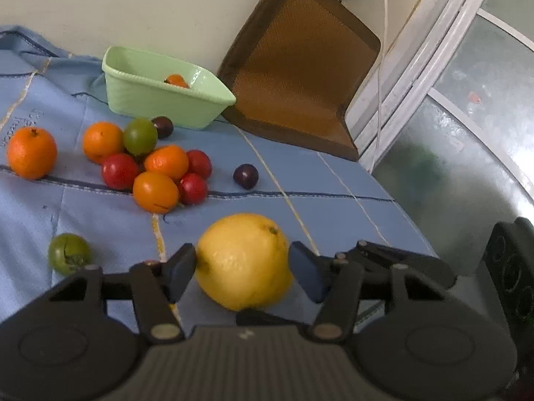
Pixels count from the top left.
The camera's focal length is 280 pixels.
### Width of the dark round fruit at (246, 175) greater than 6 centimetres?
No.

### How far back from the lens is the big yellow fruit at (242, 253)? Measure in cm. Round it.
It's roughly 14 centimetres from the lens.

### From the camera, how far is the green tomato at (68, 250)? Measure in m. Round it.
Maybe 0.12 metres.

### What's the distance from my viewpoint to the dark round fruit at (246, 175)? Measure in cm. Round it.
28 centimetres from the camera.

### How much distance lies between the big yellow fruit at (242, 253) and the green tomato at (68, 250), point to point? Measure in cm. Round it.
Estimated: 9 centimetres.

